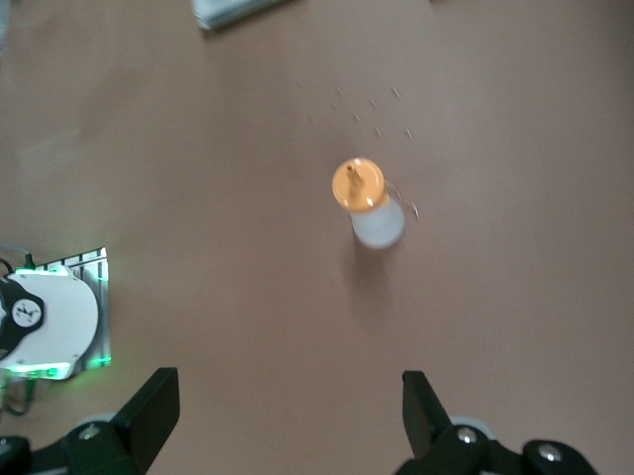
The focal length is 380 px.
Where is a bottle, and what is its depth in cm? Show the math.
Position in the image: (360, 187)
Edges: (349, 213), (389, 192)
Span in pixels = √((389 - 349)² + (213 - 192)²) = 45 px
Real span ≈ 4.5 cm
Distance = focal length × real span / span in pixels = 380 × 4.5 / 45 = 38.0 cm
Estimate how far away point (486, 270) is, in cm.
48.1
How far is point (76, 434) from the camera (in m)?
0.101
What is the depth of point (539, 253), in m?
0.468
